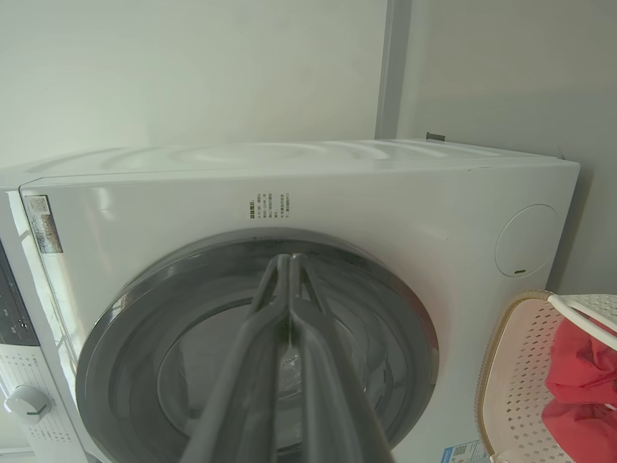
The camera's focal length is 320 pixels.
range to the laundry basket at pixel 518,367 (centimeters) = 45.4
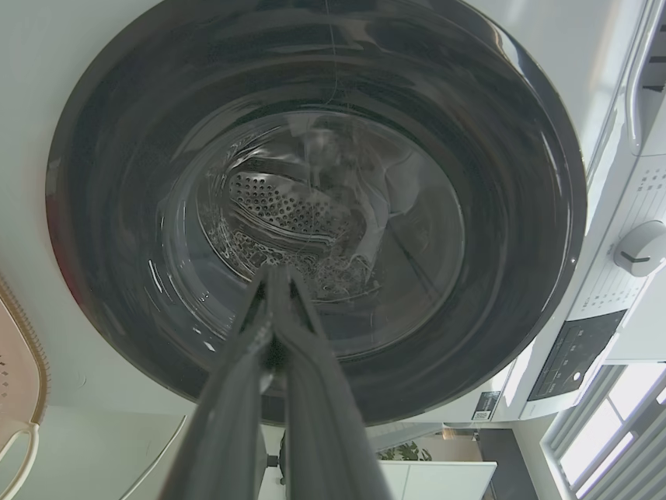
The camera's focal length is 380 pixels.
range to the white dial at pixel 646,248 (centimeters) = 40.9
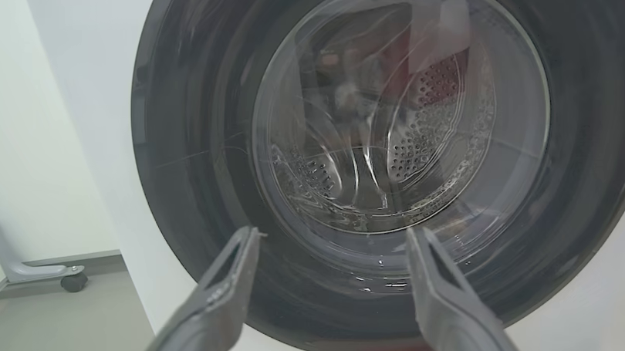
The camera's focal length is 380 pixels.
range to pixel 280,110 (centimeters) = 37.1
